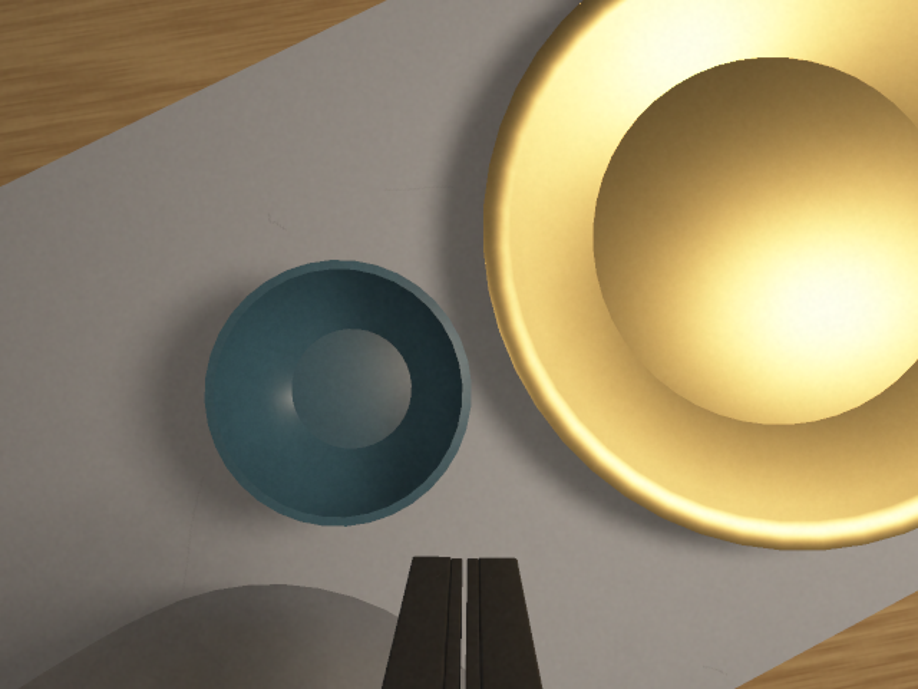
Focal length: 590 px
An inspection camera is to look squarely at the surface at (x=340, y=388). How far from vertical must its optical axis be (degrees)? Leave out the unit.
0
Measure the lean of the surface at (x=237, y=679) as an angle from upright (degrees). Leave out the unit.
2
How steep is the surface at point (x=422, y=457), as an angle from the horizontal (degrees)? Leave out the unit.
61
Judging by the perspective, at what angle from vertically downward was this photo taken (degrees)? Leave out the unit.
2
